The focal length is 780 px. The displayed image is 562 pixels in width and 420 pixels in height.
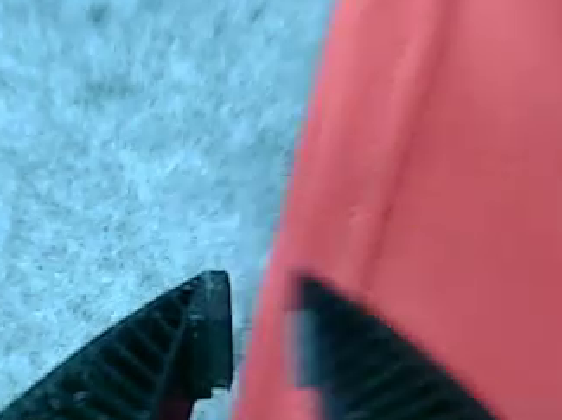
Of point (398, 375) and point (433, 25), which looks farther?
point (433, 25)

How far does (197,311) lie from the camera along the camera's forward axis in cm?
11.7

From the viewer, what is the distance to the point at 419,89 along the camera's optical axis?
143 millimetres

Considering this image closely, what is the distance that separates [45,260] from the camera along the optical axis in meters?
0.155

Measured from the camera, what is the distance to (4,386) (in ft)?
0.530

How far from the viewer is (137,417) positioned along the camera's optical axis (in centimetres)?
9.6

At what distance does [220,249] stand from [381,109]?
0.138 feet

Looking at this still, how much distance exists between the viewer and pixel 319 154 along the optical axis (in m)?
0.148

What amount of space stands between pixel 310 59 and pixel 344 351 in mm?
61

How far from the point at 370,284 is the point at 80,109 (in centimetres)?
6.4

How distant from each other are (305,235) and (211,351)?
0.131ft

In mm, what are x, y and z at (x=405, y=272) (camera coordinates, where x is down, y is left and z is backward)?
(12, -23, -149)

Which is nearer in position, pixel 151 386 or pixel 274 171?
pixel 151 386

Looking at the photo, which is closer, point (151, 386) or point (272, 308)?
point (151, 386)

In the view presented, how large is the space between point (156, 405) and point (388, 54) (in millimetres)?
77

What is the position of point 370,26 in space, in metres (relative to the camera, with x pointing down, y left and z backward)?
(-0.033, -0.016, -0.142)

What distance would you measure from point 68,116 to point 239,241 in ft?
0.134

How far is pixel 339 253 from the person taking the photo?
0.494 feet

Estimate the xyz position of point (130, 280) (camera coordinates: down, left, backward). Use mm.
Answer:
(14, 30, -157)

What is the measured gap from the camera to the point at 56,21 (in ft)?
0.466

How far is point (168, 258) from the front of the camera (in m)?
0.156
